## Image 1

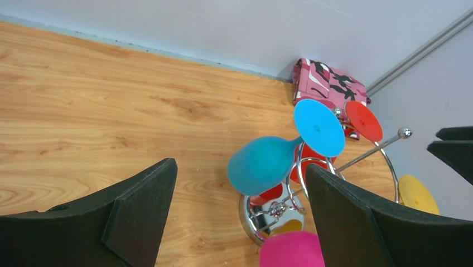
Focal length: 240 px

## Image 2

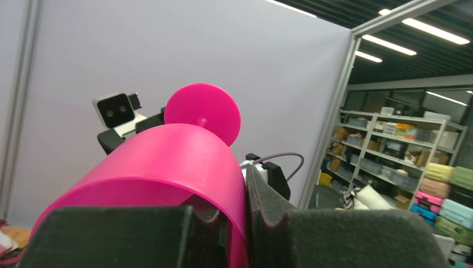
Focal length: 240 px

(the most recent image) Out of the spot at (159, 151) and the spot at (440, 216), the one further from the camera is the spot at (440, 216).
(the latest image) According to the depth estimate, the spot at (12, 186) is 31 inches from the camera.
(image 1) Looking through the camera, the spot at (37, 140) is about 15 inches away.
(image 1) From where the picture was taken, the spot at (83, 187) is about 14 inches away.
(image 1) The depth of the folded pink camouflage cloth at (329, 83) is 28 inches.
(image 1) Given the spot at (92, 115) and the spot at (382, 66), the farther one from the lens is the spot at (382, 66).
